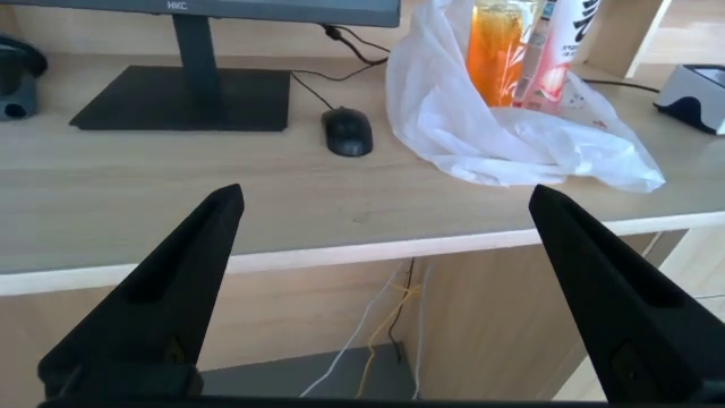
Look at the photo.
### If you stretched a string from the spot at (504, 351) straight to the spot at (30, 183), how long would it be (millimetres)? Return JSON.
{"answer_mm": 725}

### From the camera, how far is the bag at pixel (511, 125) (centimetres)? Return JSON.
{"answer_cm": 35}

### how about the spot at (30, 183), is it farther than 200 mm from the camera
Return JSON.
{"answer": true}

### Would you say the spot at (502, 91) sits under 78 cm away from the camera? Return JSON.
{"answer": true}

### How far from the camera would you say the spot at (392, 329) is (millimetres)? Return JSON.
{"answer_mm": 1171}

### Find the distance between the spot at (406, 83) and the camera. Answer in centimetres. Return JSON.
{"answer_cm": 44}

